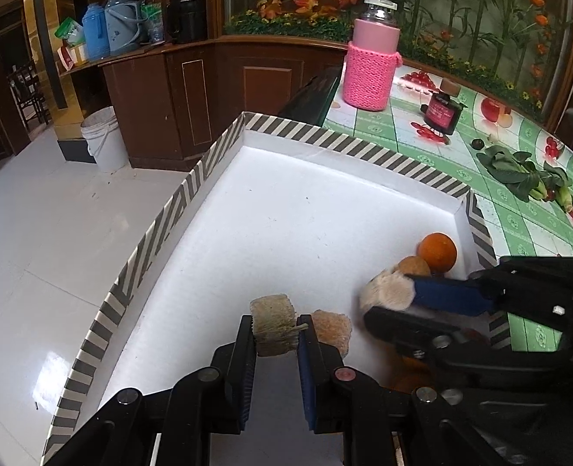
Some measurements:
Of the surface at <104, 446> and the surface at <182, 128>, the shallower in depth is the surface at <104, 446>.
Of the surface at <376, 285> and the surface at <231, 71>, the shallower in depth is the surface at <376, 285>.
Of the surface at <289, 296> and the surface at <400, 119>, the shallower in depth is the surface at <289, 296>.
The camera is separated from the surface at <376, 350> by 5.5 inches.
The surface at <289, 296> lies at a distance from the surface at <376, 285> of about 2.0 inches.
